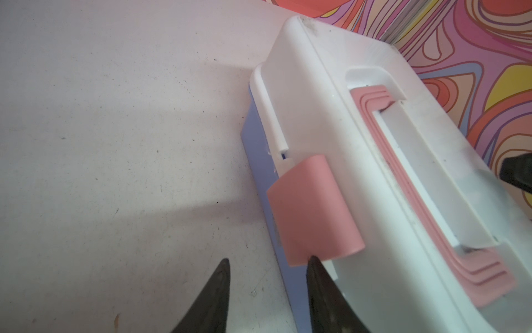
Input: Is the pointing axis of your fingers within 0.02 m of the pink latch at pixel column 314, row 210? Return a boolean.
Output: False
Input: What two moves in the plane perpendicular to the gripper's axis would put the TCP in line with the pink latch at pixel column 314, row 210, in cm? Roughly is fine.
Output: right: 2 / up: 3
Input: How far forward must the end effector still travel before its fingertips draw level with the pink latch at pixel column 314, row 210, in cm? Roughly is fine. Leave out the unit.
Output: 1
